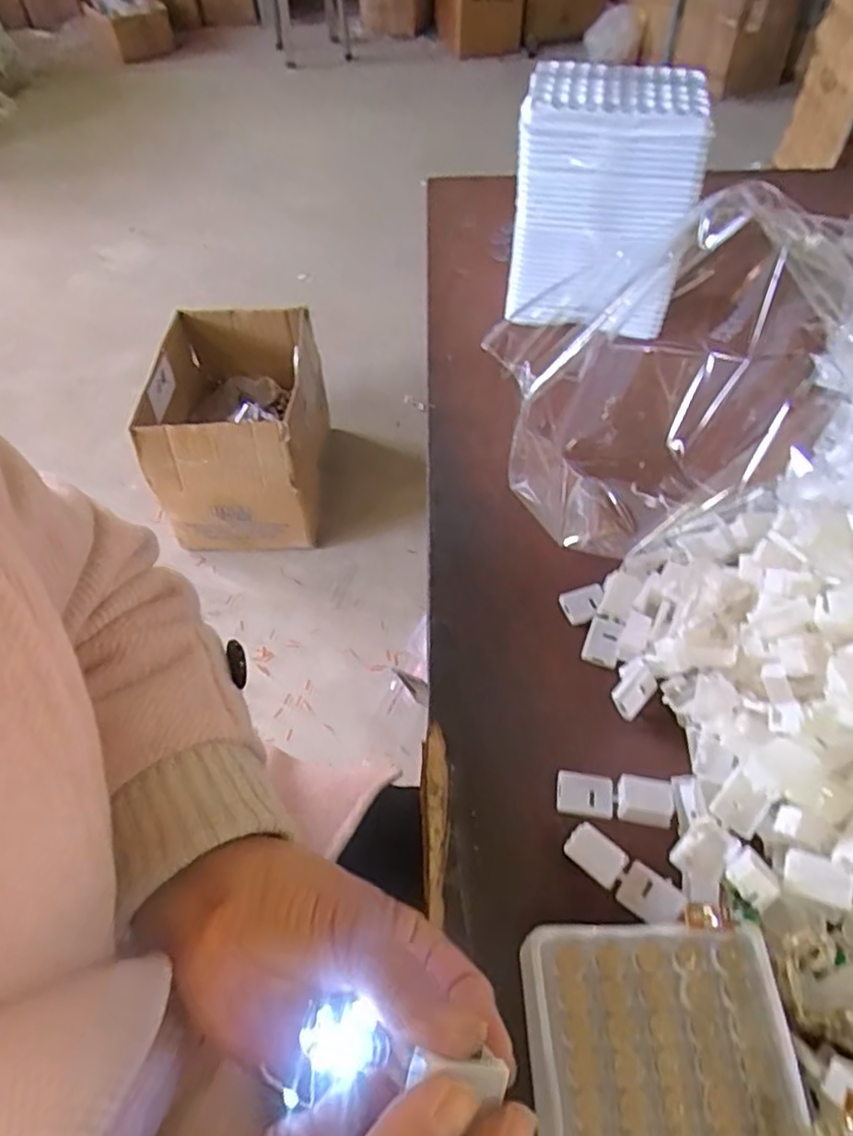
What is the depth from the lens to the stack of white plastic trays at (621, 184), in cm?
53.6
